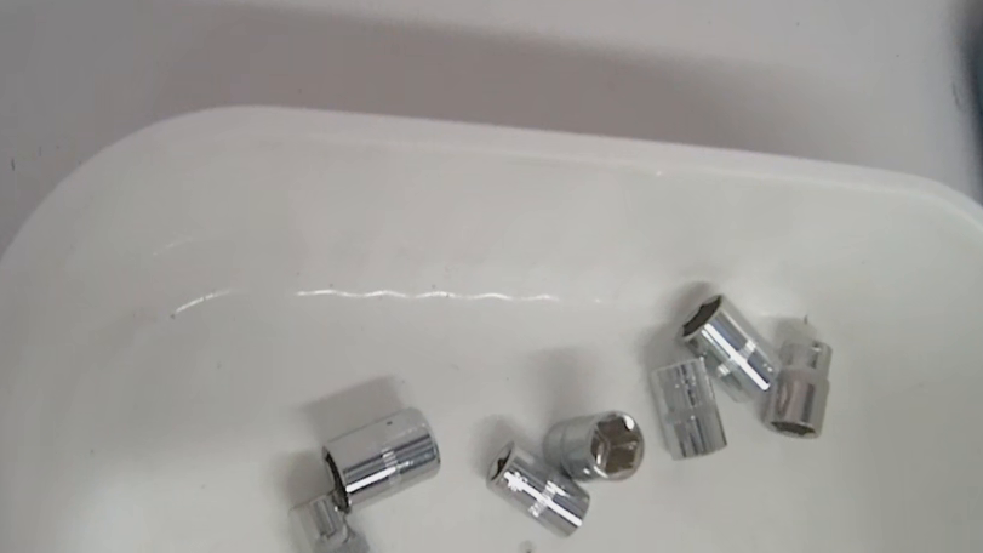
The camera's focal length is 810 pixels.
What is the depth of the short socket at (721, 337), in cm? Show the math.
Actual size: about 3.2 cm
Opposite edges: (696, 309), (768, 390)
Apparent size = sqrt((768 - 696)^2 + (390 - 309)^2) = 108 px
Depth = focal length * actual size / apparent size = 810 * 3.2 / 108 = 24.0 cm
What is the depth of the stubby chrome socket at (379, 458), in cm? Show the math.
Actual size: about 2.8 cm
Opposite edges: (331, 479), (432, 437)
Apparent size = sqrt((432 - 331)^2 + (479 - 437)^2) = 109 px
Depth = focal length * actual size / apparent size = 810 * 2.8 / 109 = 20.8 cm
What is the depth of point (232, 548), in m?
0.204
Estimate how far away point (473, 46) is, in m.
0.249
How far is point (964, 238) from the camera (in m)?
0.203
